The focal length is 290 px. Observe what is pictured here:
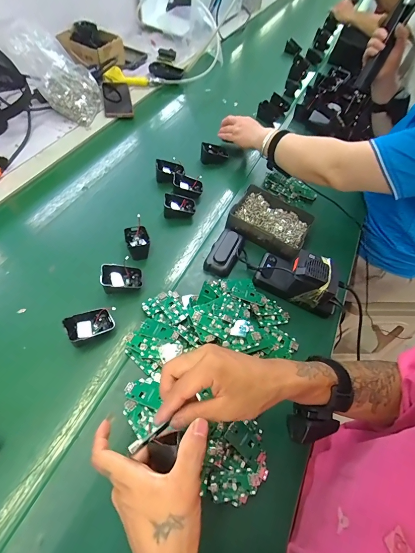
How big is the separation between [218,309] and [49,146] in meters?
0.591

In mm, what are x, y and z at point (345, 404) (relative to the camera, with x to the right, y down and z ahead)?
(160, 148, 339)

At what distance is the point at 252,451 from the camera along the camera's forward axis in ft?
1.318

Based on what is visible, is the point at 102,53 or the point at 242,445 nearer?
the point at 242,445

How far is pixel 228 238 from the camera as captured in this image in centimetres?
57.8

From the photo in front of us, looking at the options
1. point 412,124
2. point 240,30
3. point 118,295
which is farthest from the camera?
point 240,30

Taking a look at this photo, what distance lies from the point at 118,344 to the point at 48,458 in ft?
0.549

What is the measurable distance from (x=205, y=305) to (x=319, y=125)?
29.18 inches

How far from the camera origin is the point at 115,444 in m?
0.383

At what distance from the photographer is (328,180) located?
593 millimetres

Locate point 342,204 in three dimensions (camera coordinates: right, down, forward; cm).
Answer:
(32.5, -17.3, 70.4)

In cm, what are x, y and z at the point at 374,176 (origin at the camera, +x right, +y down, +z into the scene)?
(32.9, -19.8, 57.8)

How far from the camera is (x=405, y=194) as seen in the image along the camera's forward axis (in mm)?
579

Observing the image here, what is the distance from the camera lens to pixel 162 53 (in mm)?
1041

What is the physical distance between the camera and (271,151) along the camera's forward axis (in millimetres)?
655

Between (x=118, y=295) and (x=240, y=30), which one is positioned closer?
(x=118, y=295)

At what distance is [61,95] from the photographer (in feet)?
2.445

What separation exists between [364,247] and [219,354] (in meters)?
0.634

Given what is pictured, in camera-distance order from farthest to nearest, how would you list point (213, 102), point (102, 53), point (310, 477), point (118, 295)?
point (213, 102)
point (102, 53)
point (118, 295)
point (310, 477)

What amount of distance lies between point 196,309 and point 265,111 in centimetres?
73.1

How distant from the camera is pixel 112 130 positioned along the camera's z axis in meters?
0.818

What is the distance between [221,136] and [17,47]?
0.492 meters

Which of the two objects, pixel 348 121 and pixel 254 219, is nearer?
pixel 254 219
